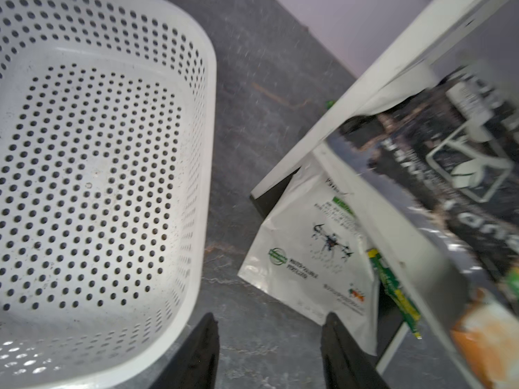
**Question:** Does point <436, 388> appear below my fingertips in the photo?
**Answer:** Yes.

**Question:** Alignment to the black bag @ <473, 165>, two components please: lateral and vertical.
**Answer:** Before approaching the black bag @ <473, 165>, the arm must first move 16.8 centimetres to the right and 2.2 centimetres up.

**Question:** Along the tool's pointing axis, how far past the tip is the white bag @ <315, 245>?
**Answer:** The forward offset of the white bag @ <315, 245> from the gripper's fingertips along the gripper's axis is 19.5 centimetres.

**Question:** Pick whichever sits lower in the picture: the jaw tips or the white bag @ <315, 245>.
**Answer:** In the picture, the jaw tips appear lower than the white bag @ <315, 245>.

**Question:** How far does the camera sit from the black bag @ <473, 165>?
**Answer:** The distance from the camera to the black bag @ <473, 165> is 19.3 centimetres.

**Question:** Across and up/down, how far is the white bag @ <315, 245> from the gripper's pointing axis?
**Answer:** The alignment correction needed for the white bag @ <315, 245> in the gripper's own frame is 6.2 centimetres to the right and 11.2 centimetres down.

